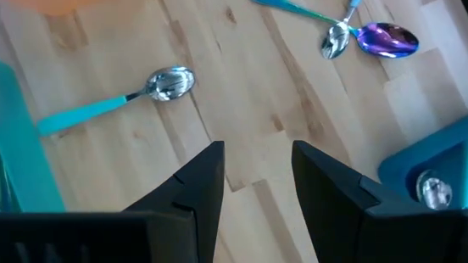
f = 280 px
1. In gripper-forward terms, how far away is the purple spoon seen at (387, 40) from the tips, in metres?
Roughly 0.233 m ahead of the tips.
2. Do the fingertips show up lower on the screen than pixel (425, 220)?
No.
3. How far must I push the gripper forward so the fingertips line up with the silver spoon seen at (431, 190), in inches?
Approx. 6.4 in.
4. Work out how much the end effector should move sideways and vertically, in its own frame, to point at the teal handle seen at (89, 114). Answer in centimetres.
Go 18.6 cm left and 6.4 cm down.
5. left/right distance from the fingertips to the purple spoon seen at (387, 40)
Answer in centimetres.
16.3 cm right or so.
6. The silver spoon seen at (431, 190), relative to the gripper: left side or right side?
Right, that's it.
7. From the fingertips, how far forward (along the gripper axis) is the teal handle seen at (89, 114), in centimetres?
20.4 cm from the fingertips.
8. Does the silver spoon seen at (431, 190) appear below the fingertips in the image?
Yes.
